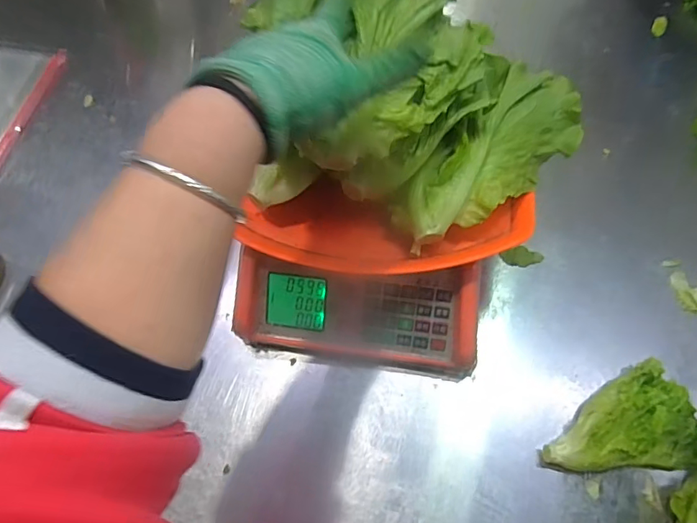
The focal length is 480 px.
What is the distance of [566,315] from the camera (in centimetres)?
49.1

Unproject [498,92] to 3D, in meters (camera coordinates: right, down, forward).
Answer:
(0.125, -0.140, 0.393)

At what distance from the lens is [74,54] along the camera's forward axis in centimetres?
85.6

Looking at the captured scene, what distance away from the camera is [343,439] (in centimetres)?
45.7

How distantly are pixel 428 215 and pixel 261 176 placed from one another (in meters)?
0.137

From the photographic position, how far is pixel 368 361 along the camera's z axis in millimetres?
469

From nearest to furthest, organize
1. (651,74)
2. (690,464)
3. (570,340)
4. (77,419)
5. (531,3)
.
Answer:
(77,419) < (690,464) < (570,340) < (651,74) < (531,3)

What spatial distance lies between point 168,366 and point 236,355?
0.291 metres

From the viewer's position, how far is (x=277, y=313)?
47.5cm

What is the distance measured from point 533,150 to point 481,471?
0.291m

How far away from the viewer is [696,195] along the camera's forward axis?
509 mm

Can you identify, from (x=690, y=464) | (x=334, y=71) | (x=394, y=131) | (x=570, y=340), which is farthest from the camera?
(x=570, y=340)

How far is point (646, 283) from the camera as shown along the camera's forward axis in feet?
1.599

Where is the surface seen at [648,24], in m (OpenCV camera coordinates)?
(0.400, -0.316, 0.623)

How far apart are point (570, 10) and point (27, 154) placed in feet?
2.557

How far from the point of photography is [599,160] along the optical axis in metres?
0.545

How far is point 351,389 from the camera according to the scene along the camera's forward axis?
1.540 feet

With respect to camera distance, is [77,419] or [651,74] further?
[651,74]

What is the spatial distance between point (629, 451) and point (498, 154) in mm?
272

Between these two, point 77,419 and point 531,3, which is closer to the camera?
point 77,419

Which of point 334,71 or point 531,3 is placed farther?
point 531,3

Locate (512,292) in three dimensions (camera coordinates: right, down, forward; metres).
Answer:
(0.174, 0.033, 0.503)

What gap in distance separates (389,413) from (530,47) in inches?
20.26
